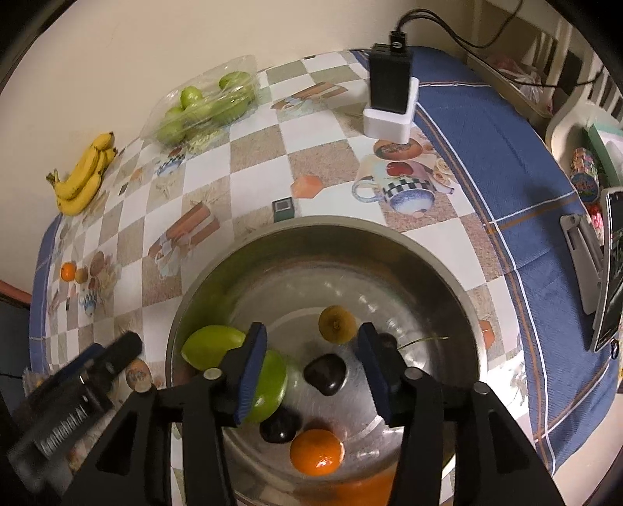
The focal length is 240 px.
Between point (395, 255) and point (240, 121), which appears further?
point (240, 121)

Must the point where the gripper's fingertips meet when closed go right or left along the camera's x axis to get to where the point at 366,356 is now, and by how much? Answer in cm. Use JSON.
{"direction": "right", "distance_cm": 2.3}

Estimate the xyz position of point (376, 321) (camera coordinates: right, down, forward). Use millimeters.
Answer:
(48, 40, 168)

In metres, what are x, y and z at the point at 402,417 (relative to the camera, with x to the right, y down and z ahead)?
(0.029, 0.048, 0.061)

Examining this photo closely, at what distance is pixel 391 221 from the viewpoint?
0.190 meters

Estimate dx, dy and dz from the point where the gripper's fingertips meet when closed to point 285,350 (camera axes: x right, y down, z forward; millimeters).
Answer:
(-20, 27, 46)

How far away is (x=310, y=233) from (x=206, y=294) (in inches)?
3.74

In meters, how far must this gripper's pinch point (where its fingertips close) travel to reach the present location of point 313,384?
0.046

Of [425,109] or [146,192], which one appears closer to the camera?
[425,109]

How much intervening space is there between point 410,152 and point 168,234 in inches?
10.92

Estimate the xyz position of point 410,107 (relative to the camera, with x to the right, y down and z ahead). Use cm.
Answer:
(10.3, -16.5, 18.9)

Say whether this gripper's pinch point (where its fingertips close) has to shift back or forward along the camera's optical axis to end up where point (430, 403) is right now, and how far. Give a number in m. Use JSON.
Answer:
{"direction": "back", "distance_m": 0.072}

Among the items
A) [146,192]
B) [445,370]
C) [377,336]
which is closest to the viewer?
[377,336]

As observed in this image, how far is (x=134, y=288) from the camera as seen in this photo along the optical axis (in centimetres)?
22.9

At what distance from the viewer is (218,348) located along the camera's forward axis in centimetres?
15.6

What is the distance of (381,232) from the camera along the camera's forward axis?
156 mm

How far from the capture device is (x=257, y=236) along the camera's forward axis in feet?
0.568

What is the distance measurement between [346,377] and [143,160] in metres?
0.442

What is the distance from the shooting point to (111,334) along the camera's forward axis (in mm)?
219

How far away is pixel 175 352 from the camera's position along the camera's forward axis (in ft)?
0.530

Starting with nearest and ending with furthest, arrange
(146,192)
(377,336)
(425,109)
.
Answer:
1. (377,336)
2. (425,109)
3. (146,192)

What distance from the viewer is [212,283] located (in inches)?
6.95

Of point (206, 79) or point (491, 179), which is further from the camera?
point (206, 79)

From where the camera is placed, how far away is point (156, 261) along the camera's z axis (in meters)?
0.230

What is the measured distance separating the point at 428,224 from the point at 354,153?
102mm

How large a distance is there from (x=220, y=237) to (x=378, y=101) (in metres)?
0.205

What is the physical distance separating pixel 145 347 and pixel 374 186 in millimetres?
287
